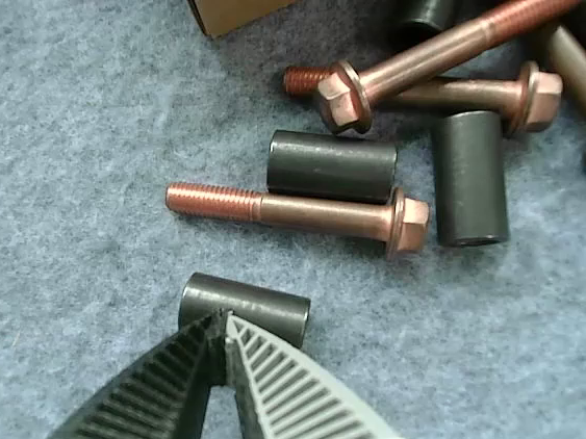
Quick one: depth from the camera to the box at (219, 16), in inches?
I'd estimate 5.6 inches.
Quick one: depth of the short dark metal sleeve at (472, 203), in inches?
I'd estimate 4.8 inches.
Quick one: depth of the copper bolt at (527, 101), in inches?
I'd estimate 4.9 inches.
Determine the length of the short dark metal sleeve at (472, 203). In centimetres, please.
close to 3.5 centimetres
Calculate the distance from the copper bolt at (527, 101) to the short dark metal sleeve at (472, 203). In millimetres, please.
Around 31 millimetres, point to point.
